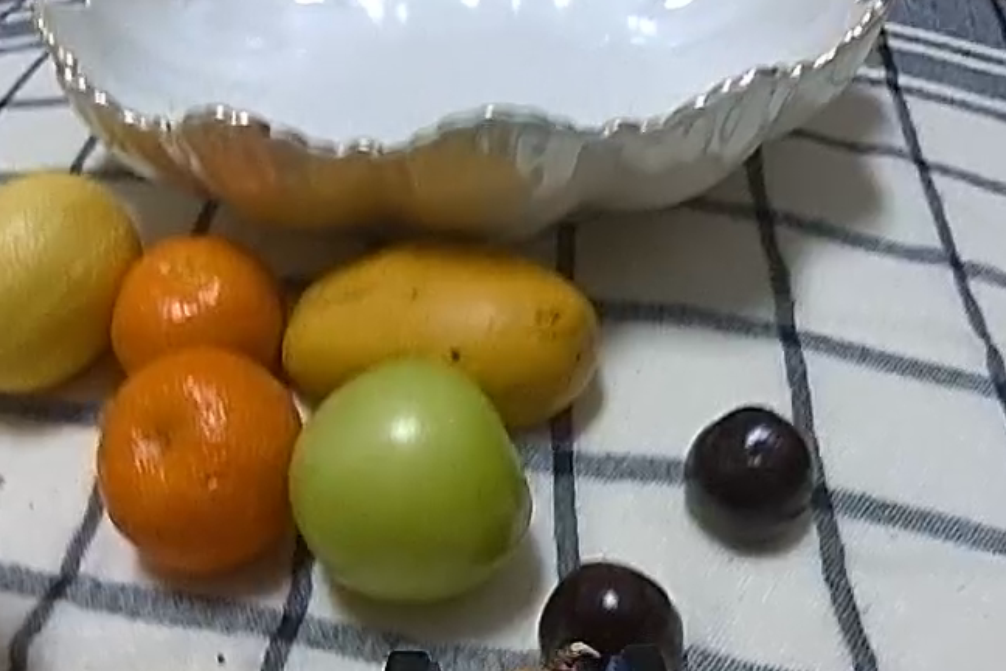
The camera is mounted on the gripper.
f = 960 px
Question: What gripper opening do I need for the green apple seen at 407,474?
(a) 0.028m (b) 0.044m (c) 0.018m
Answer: (b) 0.044m

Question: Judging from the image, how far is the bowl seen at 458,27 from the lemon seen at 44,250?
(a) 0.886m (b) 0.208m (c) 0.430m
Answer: (b) 0.208m

